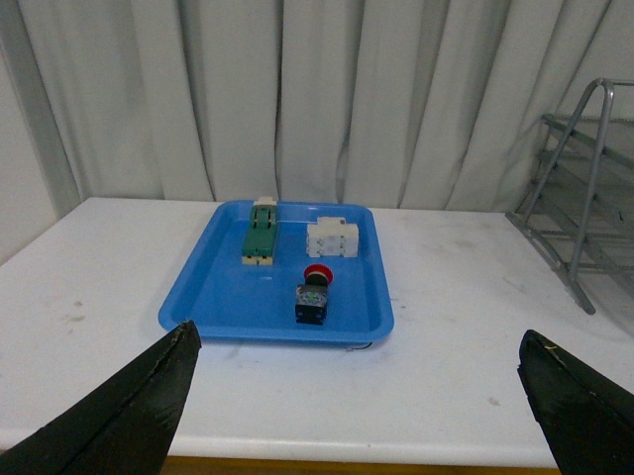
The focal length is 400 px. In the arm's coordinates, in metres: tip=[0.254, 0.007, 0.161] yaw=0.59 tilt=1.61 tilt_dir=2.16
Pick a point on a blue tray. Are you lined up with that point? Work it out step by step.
Blue tray: at (236, 301)
Going straight down, the gripper lands: below the picture
Gap right in the picture ≈ -0.101 m
Gap up in the picture ≈ 0.332 m
Picture right, in the arm's axes = (cos(yaw), sin(yaw)) = (cos(0.59), sin(0.59)) = (0.831, 0.556)
Picture up, in the arm's axes = (-sin(yaw), cos(yaw)) = (-0.556, 0.831)
Move = gap right * picture right + gap up * picture up = -0.101 * (0.831, 0.556) + 0.332 * (-0.556, 0.831) = (-0.269, 0.220) m
New position = tip + move = (0.254, 0.007) + (-0.269, 0.220) = (-0.015, 0.227) m
Length of the move = sqrt((-0.269)^2 + 0.220^2) = 0.348 m
Lined up (within 0.02 m)? 0.348 >= 0.02, so no
